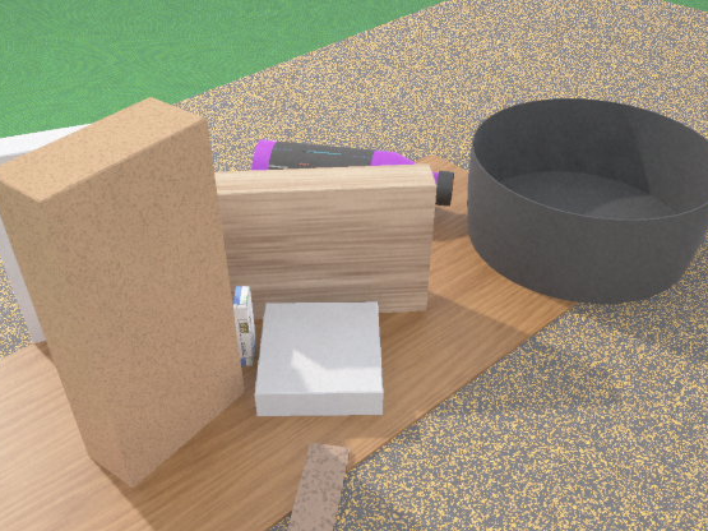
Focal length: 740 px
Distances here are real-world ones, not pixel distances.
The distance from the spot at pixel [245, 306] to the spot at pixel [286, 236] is 5.9 cm.
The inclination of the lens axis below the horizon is 37 degrees.
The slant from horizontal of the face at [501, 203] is 89 degrees.
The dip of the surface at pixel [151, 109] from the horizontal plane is 0 degrees.
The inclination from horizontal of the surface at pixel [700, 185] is 88 degrees.
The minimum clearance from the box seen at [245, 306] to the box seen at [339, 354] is 0.7 cm.
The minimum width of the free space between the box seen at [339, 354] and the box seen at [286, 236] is 0.7 cm.
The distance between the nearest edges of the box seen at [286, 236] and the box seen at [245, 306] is 2.5 cm.
